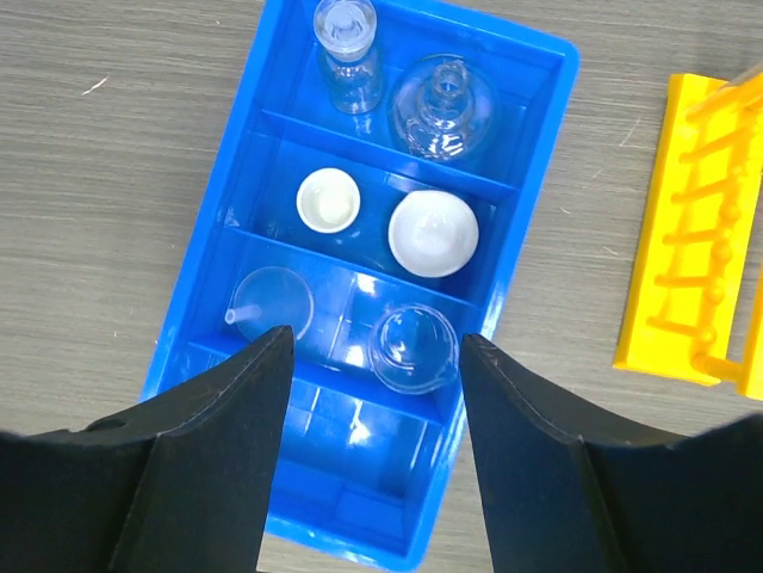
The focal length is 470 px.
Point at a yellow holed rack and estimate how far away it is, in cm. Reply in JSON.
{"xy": [703, 239], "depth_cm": 30.7}
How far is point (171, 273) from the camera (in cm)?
37.6
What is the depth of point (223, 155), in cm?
29.0
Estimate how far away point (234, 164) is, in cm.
29.3
